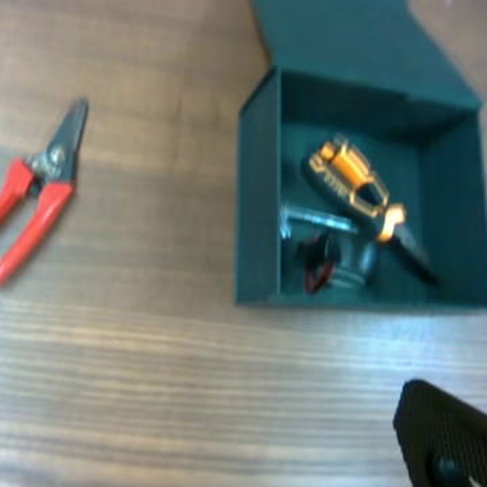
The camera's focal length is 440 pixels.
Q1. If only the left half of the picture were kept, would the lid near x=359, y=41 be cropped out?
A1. yes

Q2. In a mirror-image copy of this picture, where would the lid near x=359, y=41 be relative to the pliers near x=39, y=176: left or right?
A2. left

